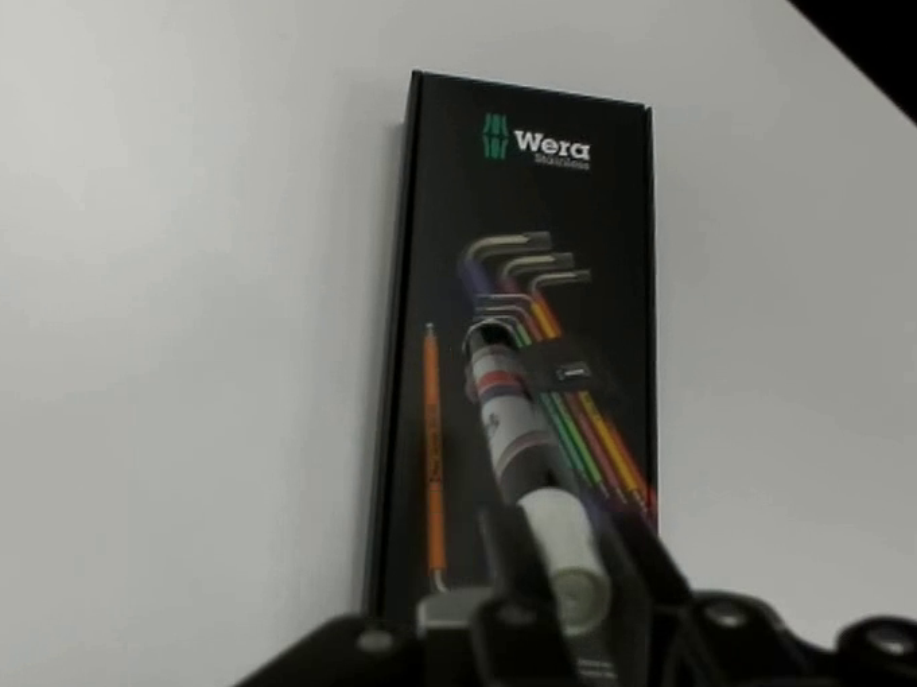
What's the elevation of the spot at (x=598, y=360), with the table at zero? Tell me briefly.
It's 3.2cm up.
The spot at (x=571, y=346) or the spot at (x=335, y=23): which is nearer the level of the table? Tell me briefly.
The spot at (x=335, y=23) is lower.
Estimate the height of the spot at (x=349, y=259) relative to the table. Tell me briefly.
Its height is 0.0cm.
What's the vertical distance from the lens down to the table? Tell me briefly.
It's 34.1cm up.
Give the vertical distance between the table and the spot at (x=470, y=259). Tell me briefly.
Its height is 3.2cm.
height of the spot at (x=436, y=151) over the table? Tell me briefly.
It's 3.3cm up.
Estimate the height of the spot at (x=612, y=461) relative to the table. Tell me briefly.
It's 3.2cm up.
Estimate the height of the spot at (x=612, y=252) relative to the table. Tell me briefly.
Its height is 3.2cm.
